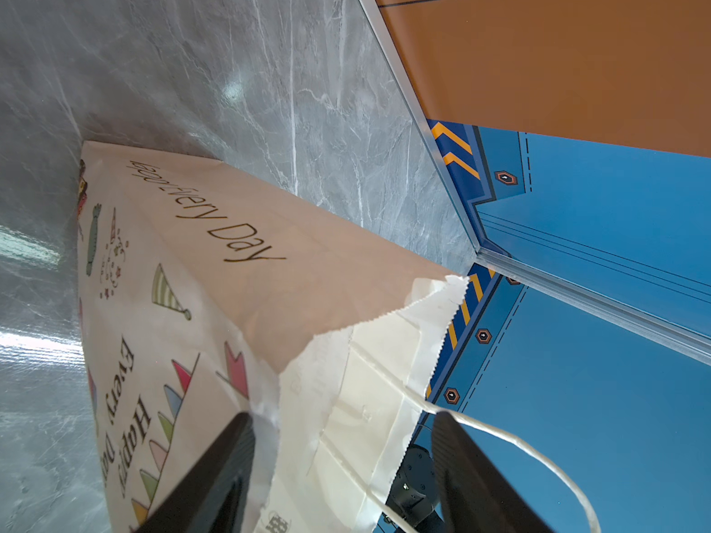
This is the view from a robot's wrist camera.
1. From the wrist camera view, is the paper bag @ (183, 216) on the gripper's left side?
yes
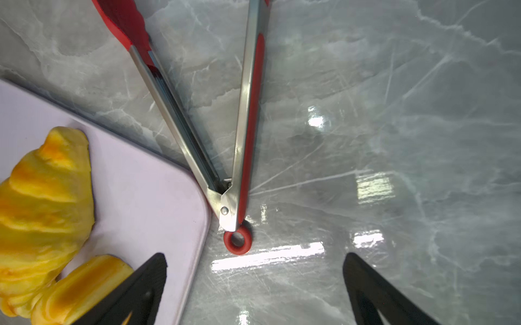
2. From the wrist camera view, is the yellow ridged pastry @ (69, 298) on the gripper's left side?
yes
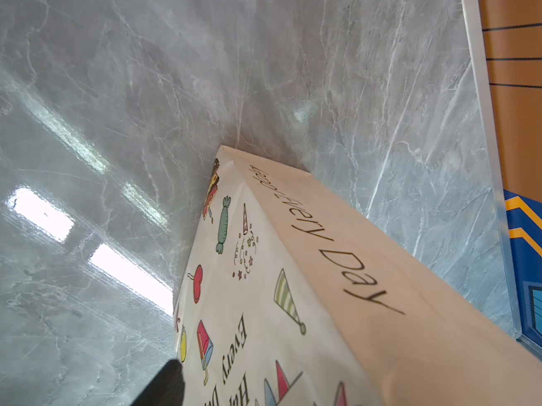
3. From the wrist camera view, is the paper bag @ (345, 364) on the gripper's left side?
no
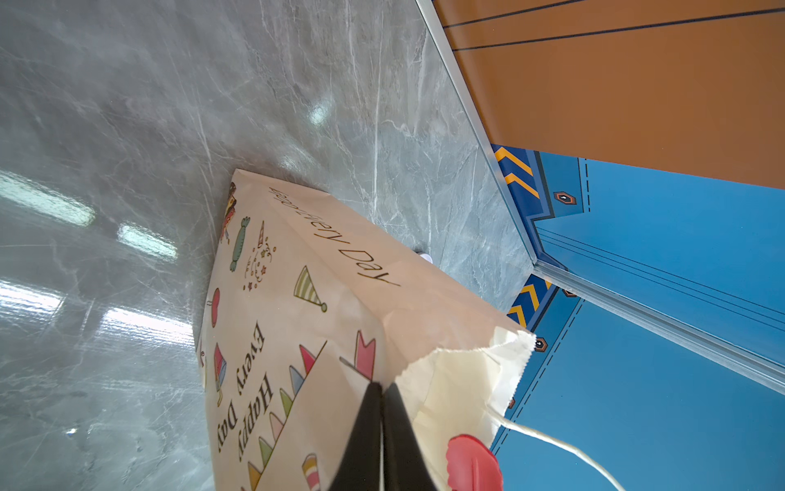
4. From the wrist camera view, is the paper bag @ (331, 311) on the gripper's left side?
yes
